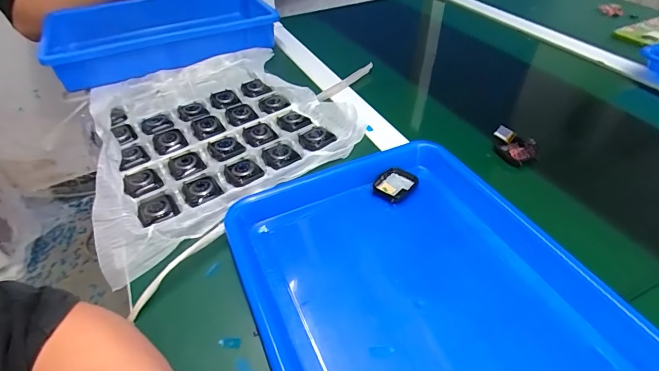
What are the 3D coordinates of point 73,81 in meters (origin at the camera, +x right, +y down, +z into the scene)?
(-0.398, -0.161, 0.603)

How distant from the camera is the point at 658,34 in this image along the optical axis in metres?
0.66

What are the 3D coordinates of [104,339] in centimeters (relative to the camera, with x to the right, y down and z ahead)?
(-14.8, 10.2, 25.6)

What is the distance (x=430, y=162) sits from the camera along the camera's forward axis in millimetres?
428

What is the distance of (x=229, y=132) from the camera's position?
0.50m

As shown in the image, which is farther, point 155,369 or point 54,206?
point 54,206

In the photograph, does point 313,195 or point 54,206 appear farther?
point 54,206

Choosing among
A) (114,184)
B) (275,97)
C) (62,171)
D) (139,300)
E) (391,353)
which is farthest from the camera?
(62,171)

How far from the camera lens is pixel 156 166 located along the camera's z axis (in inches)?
18.28

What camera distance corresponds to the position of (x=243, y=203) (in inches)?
15.21

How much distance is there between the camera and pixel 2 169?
4.520 feet

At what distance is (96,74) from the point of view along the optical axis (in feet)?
1.94

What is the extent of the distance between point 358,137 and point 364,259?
0.589 feet

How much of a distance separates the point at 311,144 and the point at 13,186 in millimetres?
1449

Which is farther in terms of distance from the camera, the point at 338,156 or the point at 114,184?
the point at 338,156

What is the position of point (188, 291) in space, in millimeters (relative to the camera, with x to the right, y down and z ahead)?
(-128, 97, 352)

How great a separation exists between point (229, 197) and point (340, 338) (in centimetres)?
19.1

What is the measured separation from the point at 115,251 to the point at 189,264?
0.08m

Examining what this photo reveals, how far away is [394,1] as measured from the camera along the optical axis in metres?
0.97

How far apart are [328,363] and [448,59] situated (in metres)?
1.00

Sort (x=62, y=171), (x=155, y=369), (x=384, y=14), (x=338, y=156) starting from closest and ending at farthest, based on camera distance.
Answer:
(x=155, y=369)
(x=338, y=156)
(x=384, y=14)
(x=62, y=171)

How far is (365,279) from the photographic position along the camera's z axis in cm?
33.8

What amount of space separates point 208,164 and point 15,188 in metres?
1.37
